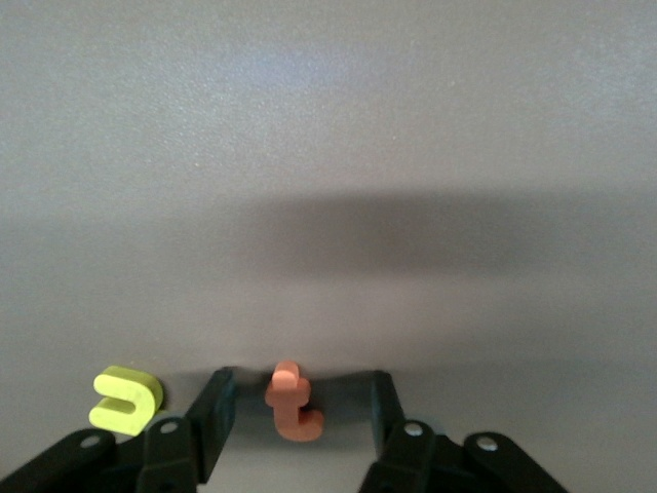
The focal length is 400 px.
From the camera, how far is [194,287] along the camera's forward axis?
149mm

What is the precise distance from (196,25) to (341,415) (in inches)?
5.99

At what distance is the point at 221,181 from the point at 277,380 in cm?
7.6

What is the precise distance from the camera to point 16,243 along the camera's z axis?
14.8 cm

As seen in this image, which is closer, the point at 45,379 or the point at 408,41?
the point at 408,41

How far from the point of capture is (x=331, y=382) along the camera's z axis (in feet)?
0.510

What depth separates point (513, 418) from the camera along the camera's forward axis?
15.6cm

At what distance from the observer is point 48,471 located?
9.6 centimetres

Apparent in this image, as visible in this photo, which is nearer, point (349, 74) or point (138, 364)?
point (349, 74)

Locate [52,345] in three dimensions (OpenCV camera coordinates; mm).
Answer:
(-110, 39, 156)

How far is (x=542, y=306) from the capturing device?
14.7cm

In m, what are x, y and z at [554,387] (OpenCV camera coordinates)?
(0.087, 0.054, 0.153)

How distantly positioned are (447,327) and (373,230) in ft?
0.152

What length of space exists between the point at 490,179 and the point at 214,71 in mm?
102

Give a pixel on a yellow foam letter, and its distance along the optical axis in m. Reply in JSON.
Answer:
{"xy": [127, 397], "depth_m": 0.150}

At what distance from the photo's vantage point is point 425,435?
0.110m

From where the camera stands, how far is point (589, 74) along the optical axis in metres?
0.131
